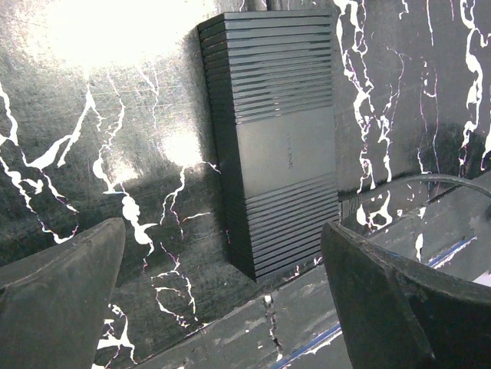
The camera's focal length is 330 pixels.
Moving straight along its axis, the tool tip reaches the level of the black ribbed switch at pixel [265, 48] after 7 cm.
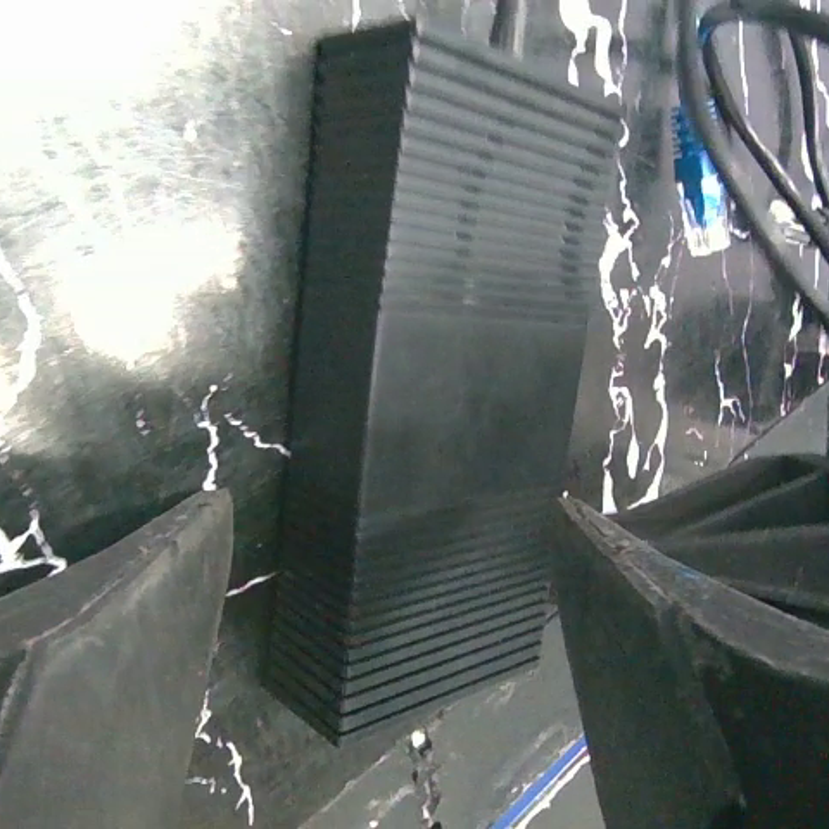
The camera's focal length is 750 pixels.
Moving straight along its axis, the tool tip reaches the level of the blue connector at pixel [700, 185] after 12 cm.
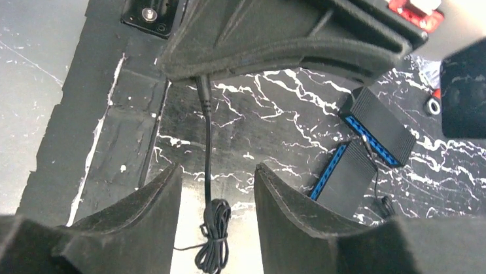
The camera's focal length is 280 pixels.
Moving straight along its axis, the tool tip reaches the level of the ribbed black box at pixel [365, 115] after 24 cm.
